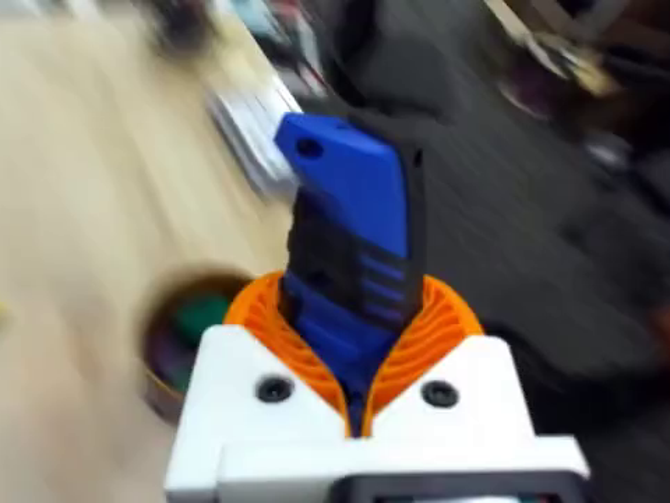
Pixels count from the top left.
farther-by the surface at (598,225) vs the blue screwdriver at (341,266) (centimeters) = 244
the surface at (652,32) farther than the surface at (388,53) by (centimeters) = 113
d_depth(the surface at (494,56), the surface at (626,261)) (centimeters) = 60
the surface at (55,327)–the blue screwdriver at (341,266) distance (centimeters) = 46
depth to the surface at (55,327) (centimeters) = 52
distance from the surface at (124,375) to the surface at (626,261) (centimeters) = 259
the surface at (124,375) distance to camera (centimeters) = 52
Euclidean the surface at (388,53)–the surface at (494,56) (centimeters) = 156
